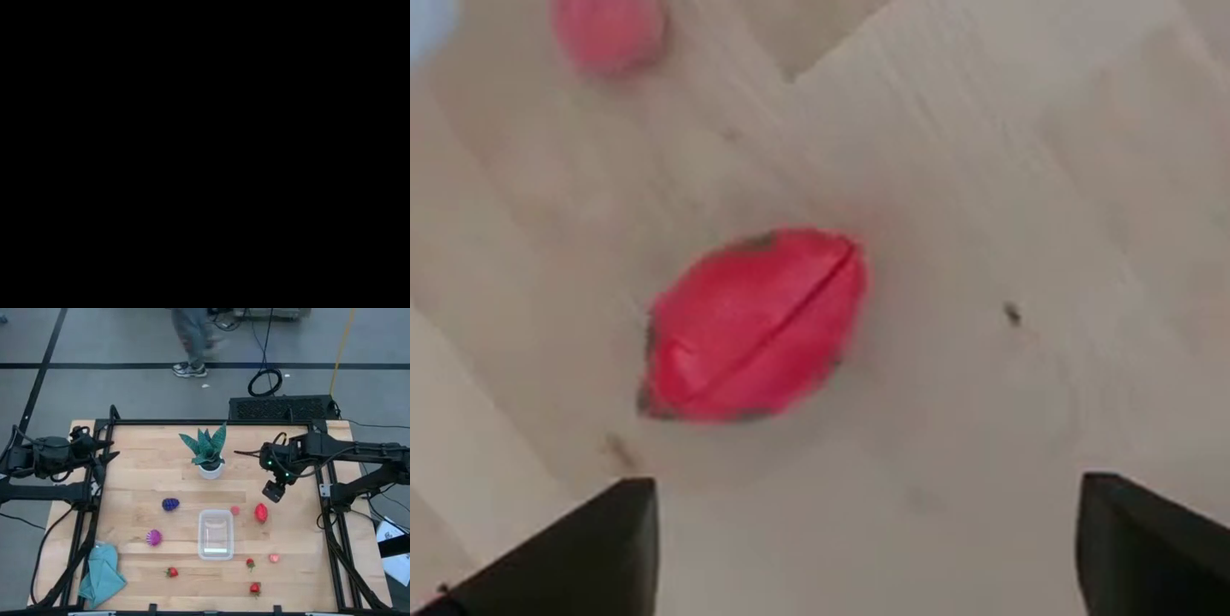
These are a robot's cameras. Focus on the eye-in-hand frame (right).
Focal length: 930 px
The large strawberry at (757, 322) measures five centimetres across.
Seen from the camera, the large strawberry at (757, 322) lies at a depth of twenty-four centimetres.
